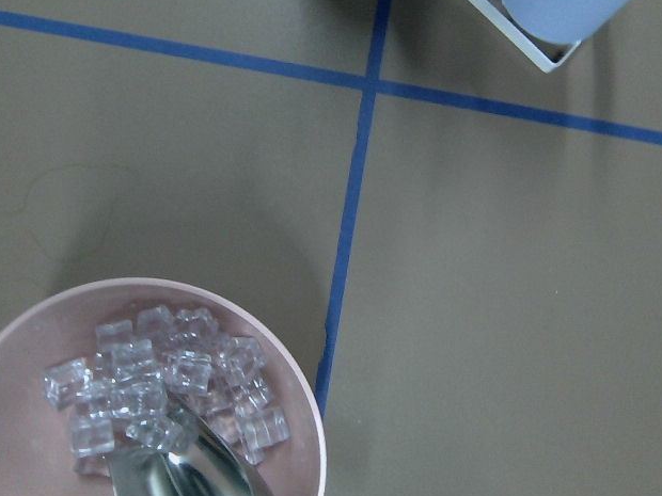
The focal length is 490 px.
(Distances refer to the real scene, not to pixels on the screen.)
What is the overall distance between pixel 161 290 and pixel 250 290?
0.088m

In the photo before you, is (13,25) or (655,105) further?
(655,105)

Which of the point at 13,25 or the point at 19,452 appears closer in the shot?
the point at 19,452

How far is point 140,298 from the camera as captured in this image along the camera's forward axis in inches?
12.03

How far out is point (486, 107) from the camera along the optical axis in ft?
1.200

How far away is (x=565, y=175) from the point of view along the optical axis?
370mm

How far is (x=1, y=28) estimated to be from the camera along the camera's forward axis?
34.9 cm

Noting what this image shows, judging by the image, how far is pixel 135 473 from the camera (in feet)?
1.024

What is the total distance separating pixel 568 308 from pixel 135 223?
0.327m

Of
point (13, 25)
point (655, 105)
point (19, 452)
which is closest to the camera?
point (19, 452)

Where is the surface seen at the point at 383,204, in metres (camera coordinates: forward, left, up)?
(0.364, -0.039, 0.032)

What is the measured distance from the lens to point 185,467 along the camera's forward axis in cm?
31.0

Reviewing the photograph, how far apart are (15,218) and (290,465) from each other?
258mm

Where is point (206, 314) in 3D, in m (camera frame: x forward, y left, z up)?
(0.323, 0.081, -0.043)

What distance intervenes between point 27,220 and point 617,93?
0.444 metres

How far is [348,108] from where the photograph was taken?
361 mm

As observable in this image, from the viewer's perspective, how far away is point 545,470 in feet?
1.228

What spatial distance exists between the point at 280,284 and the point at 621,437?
28.7 centimetres

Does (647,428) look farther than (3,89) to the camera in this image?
Yes

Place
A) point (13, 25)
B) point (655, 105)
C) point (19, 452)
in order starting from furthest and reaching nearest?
point (655, 105) → point (13, 25) → point (19, 452)

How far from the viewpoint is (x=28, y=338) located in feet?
0.914

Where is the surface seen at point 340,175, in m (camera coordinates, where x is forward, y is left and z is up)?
(0.362, -0.007, 0.053)

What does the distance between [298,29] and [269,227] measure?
0.146 metres
